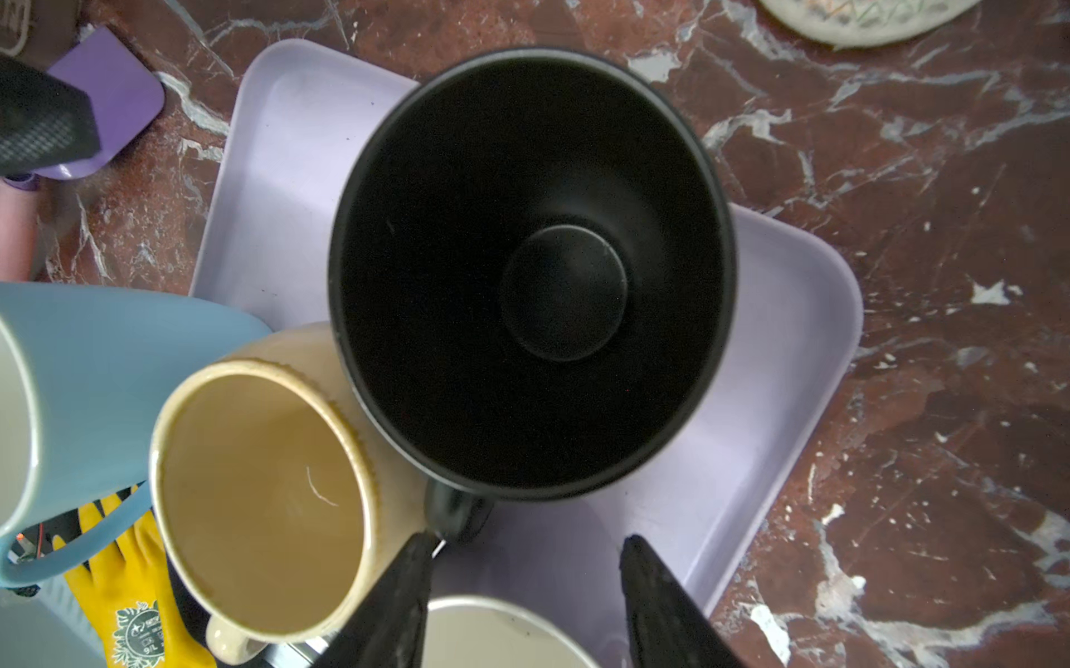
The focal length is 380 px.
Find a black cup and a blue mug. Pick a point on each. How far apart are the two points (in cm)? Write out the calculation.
Black cup: pixel (533, 270), depth ~ 17.0 cm
Blue mug: pixel (98, 349), depth ~ 13.5 cm
Difference across the image ~ 15.9 cm
Depth difference = 17.0 - 13.5 = 3.5 cm
Straight-line distance = sqrt(difference across the image**2 + depth difference**2) = sqrt(15.9**2 + 3.5**2) = 16.3 cm
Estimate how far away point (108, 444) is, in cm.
13.6
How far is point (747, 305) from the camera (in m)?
0.161
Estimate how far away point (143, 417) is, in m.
0.145
